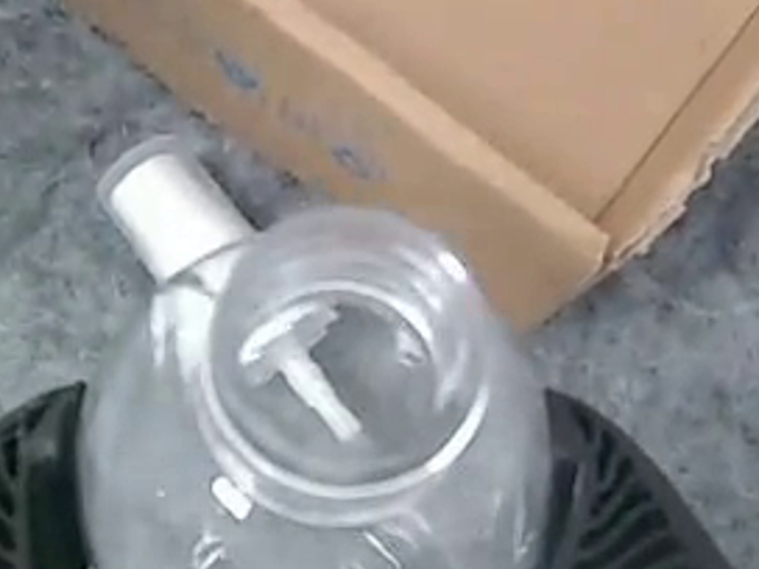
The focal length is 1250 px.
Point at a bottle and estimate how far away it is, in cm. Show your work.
Location: (319, 458)
Endpoints: (84, 409), (540, 527)
Span in the image = sqrt((540 - 84)^2 + (527 - 409)^2) = 471 px
Physical span: about 4.5 cm
Depth = focal length * physical span / span in the image = 1250 * 4.5 / 471 = 11.9 cm
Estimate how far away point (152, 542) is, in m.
0.116
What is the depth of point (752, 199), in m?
0.230
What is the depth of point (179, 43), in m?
0.201
